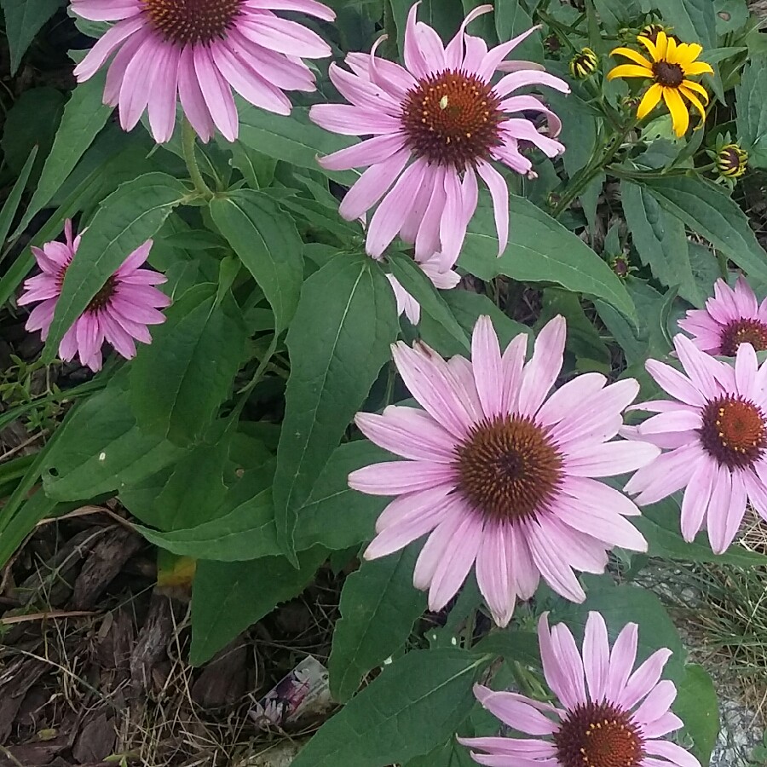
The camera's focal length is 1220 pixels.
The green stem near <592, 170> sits 20.4 inches from the camera.
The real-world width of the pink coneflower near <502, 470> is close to 3.5 inches.
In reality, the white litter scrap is 0.9 inches wide.
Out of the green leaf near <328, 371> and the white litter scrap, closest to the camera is the green leaf.
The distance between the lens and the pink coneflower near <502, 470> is 14.7 inches.
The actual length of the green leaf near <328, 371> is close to 3.8 inches.
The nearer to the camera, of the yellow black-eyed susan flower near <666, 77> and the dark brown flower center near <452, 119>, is the dark brown flower center.
